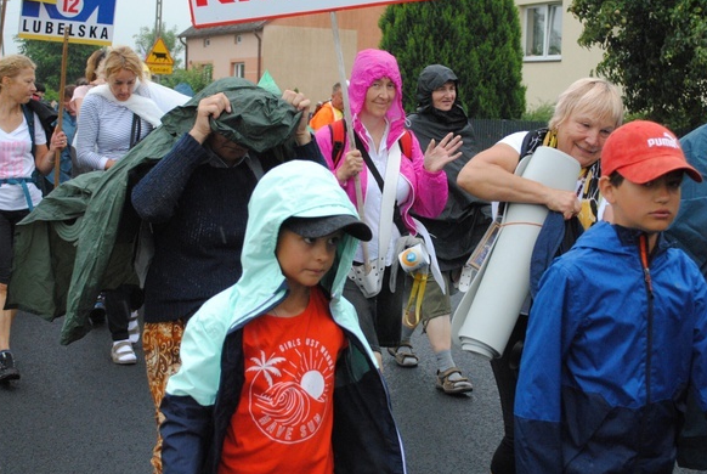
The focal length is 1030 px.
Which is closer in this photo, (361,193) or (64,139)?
(361,193)

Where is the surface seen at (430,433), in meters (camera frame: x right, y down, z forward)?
(0.43, 1.09, 5.76)

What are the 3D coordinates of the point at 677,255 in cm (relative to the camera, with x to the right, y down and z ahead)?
(96, 6, 304)

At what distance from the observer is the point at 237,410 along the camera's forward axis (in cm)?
281

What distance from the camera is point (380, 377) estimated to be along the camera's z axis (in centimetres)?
297

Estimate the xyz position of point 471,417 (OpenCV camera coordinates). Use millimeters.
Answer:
(695, 1058, 6046)

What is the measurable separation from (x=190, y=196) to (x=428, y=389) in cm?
342

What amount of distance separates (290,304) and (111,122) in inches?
178

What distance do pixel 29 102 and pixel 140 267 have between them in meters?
4.08

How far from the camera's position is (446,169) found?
7.04 metres

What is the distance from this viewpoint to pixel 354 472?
3.01m

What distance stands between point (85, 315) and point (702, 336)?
81.6 inches

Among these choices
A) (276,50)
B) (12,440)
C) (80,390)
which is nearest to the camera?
(12,440)

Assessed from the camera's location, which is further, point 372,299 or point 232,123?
point 372,299

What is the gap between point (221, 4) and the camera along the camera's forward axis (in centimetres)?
426

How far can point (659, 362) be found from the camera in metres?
2.91

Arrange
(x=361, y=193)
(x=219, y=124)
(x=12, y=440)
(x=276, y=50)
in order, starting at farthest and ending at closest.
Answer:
(x=276, y=50)
(x=12, y=440)
(x=361, y=193)
(x=219, y=124)

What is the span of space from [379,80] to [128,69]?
235cm

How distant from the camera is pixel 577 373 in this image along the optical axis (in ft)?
9.67

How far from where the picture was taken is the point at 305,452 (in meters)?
2.87

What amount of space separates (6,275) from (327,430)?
177 inches

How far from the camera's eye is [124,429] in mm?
5887

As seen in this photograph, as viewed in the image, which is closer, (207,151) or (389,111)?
(207,151)
